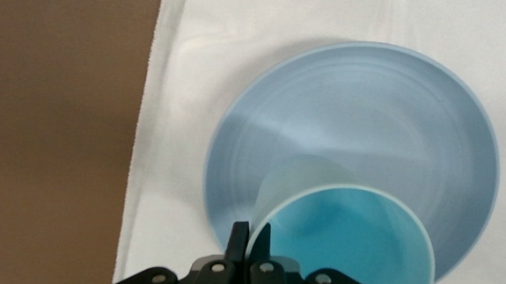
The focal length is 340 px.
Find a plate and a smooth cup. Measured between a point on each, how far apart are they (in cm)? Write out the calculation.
Plate: pixel (377, 109), depth ≈ 23.3 cm
Smooth cup: pixel (331, 222), depth ≈ 22.2 cm
Offset in the image plane ≈ 8.1 cm
Depth offset = 23.3 - 22.2 = 1.1 cm
Distance = √(offset in the image plane² + depth offset²) = √(8.1² + 1.1²) = 8.2 cm
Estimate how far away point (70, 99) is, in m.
0.236
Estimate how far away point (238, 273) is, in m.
0.127
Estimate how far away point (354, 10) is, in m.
0.219
